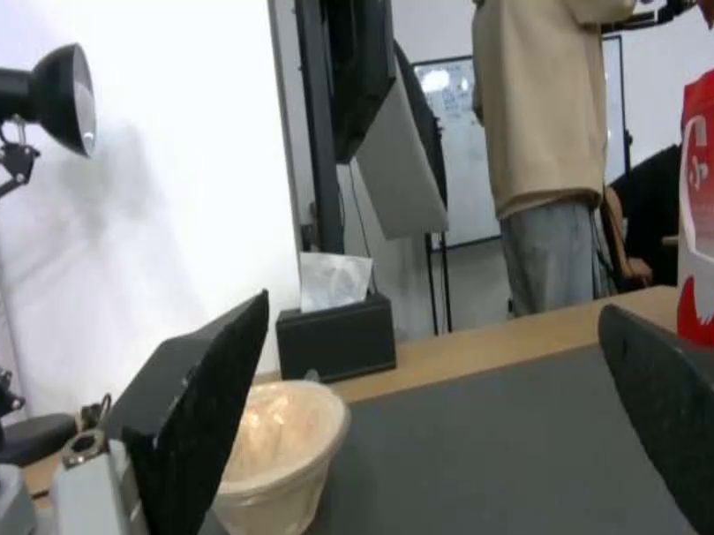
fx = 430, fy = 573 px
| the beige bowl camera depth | 465 millimetres |
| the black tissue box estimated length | 195 millimetres |
